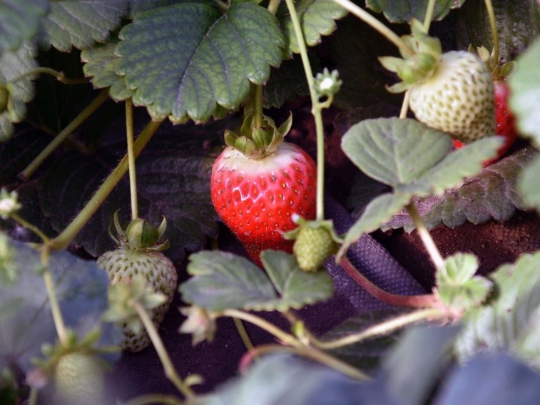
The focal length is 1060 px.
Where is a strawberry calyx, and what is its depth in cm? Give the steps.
Location: (414, 59)
Edge pixels: (394, 92), (428, 35)
Apparent size = sqrt((428 - 394)^2 + (92 - 35)^2) = 66 px
Physical size: about 2.0 cm
Depth = focal length * physical size / apparent size = 1060 * 2.0 / 66 = 32.1 cm
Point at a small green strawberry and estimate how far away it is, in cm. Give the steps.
Location: (141, 265)
Edge pixels: (137, 219), (148, 345)
Apparent size = sqrt((148 - 137)^2 + (345 - 219)^2) = 126 px
Physical size: about 4.1 cm
Depth = focal length * physical size / apparent size = 1060 * 4.1 / 126 = 34.5 cm
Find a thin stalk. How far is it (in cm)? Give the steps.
Location: (382, 328)
Edge pixels: (317, 346), (444, 311)
Apparent size = sqrt((444 - 317)^2 + (346 - 311)^2) = 132 px
Physical size: about 3.5 cm
Depth = focal length * physical size / apparent size = 1060 * 3.5 / 132 = 28.1 cm
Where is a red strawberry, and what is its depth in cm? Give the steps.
Location: (263, 188)
Edge pixels: (259, 264), (266, 117)
Apparent size = sqrt((266 - 259)^2 + (264 - 117)^2) = 147 px
Physical size: about 5.0 cm
Depth = focal length * physical size / apparent size = 1060 * 5.0 / 147 = 36.1 cm
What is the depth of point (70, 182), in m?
0.406
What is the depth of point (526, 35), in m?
0.378
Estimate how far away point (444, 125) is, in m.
0.312
